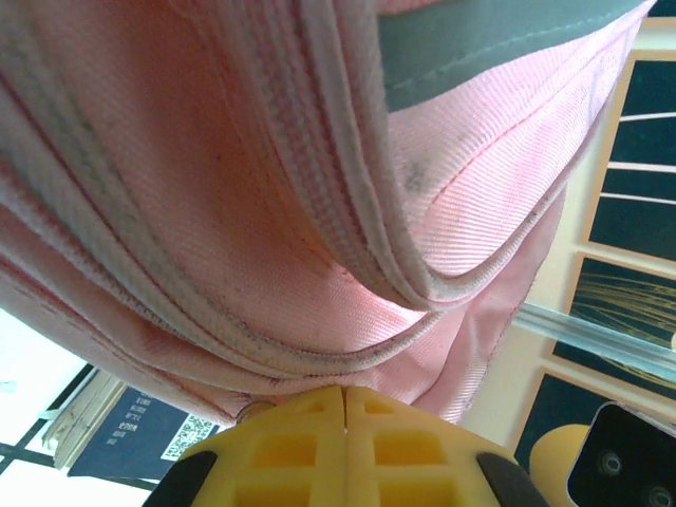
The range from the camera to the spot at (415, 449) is 7.2 cm.
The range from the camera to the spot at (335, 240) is 7.0 cm.
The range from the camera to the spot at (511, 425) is 80.0 cm.
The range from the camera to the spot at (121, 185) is 5.8 cm.
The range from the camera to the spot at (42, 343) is 14.3 cm.
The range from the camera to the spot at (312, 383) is 8.6 cm.
